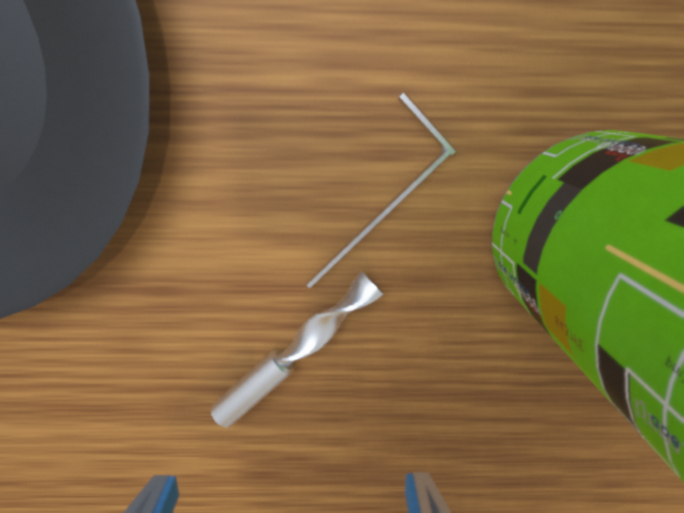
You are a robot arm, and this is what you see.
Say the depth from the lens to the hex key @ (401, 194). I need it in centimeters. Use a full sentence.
The hex key @ (401, 194) has a depth from the camera of 16.0 cm.
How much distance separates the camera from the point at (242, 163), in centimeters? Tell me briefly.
The depth of the point at (242, 163) is 15.8 cm.
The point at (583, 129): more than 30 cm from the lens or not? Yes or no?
No
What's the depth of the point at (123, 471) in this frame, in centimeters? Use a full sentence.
The camera is separated from the point at (123, 471) by 20.8 cm.
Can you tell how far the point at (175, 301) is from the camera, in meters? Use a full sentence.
Relative to the camera, the point at (175, 301) sits at a depth of 0.177 m.
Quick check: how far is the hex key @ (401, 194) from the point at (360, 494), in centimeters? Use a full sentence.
Going straight from the hex key @ (401, 194) to the point at (360, 494) covers 15.5 cm.
